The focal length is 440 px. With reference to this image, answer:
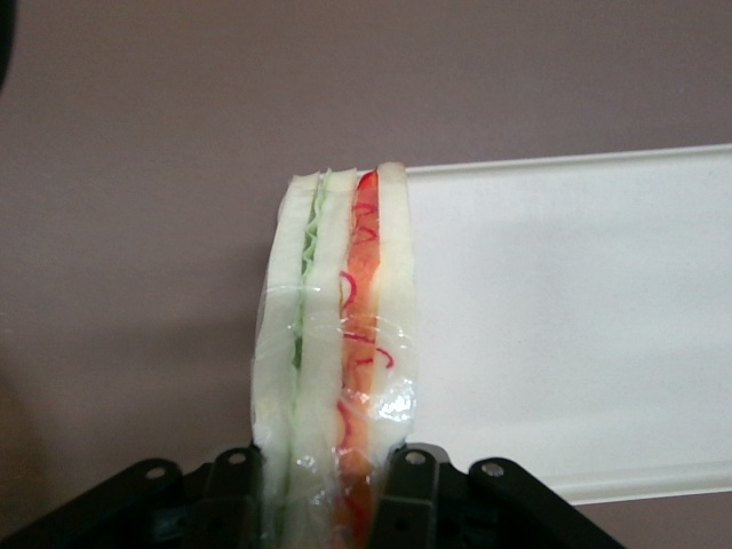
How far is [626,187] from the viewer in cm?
33.9

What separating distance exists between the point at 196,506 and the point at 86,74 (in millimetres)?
353

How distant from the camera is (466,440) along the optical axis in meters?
0.346

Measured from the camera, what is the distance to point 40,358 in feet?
1.107

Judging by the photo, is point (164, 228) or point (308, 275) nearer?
point (308, 275)

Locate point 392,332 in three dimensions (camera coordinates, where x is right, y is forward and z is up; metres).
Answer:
(0.007, 0.132, -0.015)

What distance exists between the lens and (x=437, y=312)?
1.116 ft

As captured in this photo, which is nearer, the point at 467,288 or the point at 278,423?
the point at 278,423

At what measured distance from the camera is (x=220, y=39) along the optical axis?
32.7 cm

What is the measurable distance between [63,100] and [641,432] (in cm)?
51.1

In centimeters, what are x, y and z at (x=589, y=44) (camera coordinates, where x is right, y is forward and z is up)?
(16.7, 33.3, 17.9)

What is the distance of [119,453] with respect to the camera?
0.343 metres

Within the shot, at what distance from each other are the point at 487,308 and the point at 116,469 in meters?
0.315

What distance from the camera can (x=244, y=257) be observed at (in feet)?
1.105

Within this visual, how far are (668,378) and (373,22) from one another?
35.7cm

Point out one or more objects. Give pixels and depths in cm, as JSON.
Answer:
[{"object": "tray", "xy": [572, 310], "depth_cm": 34.2}, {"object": "sandwich", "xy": [337, 344], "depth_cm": 13.1}]

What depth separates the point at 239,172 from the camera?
333 millimetres
